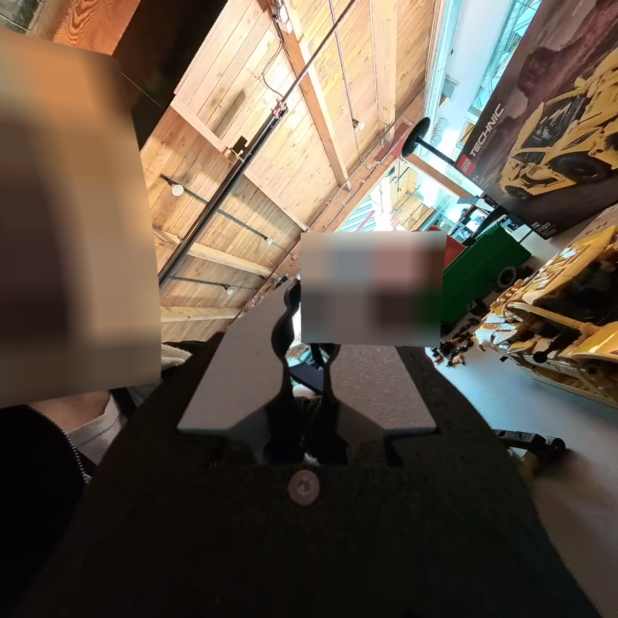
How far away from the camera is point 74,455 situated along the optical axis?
226 mm

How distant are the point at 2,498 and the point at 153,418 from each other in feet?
0.75

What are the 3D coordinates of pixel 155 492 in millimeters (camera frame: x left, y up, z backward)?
(31, -37, -52)

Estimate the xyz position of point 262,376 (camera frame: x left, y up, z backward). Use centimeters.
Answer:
(1.4, -2.0, -7.8)

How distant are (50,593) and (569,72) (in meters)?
0.61

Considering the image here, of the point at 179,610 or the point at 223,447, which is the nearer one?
the point at 179,610

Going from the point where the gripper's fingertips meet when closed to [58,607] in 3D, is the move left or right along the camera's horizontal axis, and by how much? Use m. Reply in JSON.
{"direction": "left", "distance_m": 0.035}

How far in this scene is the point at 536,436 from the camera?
6.43 inches

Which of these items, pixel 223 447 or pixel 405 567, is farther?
pixel 223 447

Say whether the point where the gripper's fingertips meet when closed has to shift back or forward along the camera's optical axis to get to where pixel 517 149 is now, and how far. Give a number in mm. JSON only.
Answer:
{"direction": "forward", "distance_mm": 312}

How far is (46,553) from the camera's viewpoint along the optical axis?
172mm

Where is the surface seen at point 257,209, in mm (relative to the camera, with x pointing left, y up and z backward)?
(843, 1620, -4203)

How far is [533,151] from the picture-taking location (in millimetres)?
447

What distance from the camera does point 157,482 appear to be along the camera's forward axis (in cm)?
5.4

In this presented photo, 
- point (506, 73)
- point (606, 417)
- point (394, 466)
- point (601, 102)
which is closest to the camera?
point (394, 466)

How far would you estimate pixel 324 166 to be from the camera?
15.522 ft

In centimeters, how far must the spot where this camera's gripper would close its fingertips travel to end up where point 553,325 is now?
20.0

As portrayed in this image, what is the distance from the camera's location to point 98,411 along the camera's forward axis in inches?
12.05

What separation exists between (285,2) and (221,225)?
7.999 ft

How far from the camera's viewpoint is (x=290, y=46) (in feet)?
8.63

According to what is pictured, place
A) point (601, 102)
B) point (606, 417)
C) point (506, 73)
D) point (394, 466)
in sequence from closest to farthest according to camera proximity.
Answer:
point (394, 466), point (606, 417), point (601, 102), point (506, 73)

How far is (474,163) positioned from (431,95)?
202.89 inches

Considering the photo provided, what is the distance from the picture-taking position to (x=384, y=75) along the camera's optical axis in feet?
12.93

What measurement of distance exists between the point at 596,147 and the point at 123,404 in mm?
751

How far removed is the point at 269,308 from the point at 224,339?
0.94 inches

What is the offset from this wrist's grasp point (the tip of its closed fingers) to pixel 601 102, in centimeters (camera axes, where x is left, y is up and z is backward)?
(-38.4, 25.6, -18.7)
